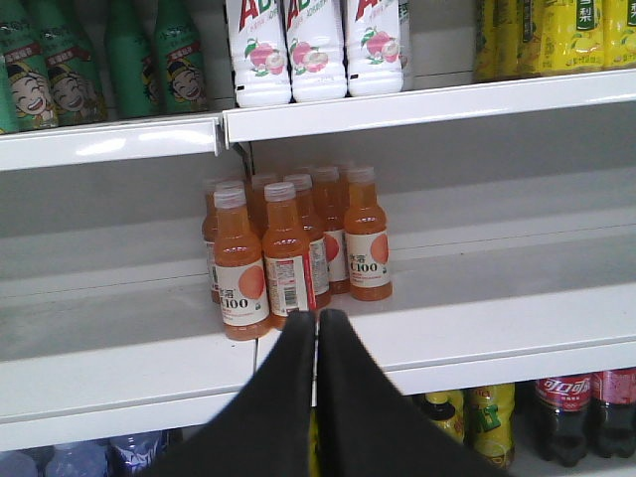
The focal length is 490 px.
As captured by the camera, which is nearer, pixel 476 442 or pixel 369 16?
pixel 369 16

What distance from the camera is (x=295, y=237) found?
0.638 metres

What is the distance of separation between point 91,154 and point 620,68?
1.905 ft

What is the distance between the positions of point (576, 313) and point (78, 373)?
63.5 centimetres

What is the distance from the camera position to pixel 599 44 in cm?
56.2

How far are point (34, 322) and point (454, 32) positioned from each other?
80.1 centimetres

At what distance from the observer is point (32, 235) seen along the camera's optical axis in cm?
82.8

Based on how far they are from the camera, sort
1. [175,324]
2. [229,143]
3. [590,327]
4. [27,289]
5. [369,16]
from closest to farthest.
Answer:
[229,143]
[369,16]
[590,327]
[175,324]
[27,289]

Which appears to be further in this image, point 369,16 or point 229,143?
point 369,16

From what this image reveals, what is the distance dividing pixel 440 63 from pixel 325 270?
0.387 m

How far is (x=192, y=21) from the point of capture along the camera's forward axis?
0.704 metres

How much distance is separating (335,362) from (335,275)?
0.669 meters

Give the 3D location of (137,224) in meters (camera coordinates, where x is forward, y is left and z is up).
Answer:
(0.837, 0.300, 0.000)

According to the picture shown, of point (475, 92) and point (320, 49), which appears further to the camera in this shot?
point (320, 49)

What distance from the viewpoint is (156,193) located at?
0.827 metres

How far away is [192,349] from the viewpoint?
64.4 cm

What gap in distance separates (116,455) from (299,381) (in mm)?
741

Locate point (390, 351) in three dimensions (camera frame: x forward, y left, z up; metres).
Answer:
(0.593, -0.090, -0.153)

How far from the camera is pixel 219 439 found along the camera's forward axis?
6.6 centimetres

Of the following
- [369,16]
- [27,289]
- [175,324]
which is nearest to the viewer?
[369,16]

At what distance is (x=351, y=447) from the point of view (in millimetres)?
64

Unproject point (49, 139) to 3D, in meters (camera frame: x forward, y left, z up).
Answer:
(0.454, 0.243, 0.078)

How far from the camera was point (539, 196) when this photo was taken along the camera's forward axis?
0.880 metres
